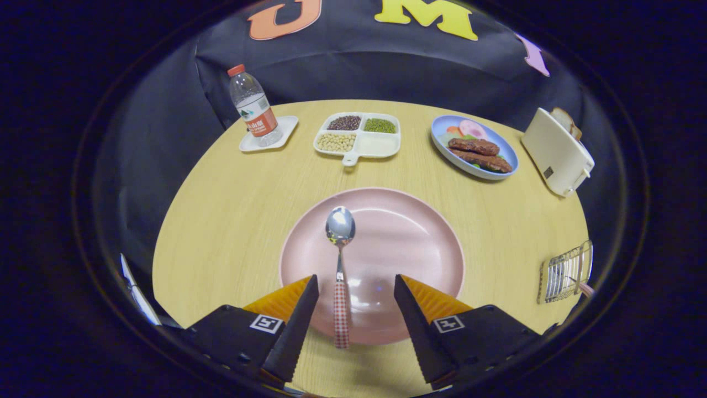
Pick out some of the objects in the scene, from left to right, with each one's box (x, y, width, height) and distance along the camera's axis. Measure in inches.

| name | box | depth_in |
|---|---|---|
| plastic water bottle | [228, 64, 55, 82] | 8.7 |
| white square plate | [239, 116, 59, 37] | 14.8 |
| pink plate | [280, 188, 185, 156] | 8.6 |
| white divided tray | [313, 112, 88, 54] | 12.2 |
| metal spoon | [325, 206, 31, 142] | 8.5 |
| blue plate | [431, 115, 88, 65] | 13.4 |
| brown cooked meat | [448, 138, 52, 18] | 10.3 |
| brown cooked meat | [450, 148, 63, 25] | 9.6 |

